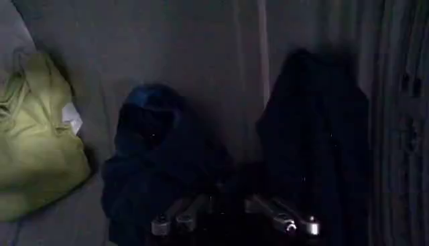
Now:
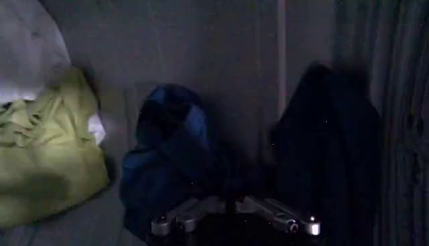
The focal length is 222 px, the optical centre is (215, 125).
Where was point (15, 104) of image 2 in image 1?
out of view
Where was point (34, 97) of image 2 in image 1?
out of view
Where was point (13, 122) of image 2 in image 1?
out of view
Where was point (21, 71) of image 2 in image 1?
out of view
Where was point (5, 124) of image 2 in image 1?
out of view
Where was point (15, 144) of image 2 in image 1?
out of view
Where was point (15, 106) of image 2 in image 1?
out of view
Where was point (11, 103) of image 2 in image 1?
out of view
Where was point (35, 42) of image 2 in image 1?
out of view
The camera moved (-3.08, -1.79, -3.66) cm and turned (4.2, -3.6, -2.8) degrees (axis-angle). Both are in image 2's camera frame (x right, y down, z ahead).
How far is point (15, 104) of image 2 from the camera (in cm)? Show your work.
Same point in image 1: out of view, so can't triangulate
Estimated depth ≈ 27.7 cm
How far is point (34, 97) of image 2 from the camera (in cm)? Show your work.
Same point in image 1: out of view, so can't triangulate
Estimated depth ≈ 27.9 cm
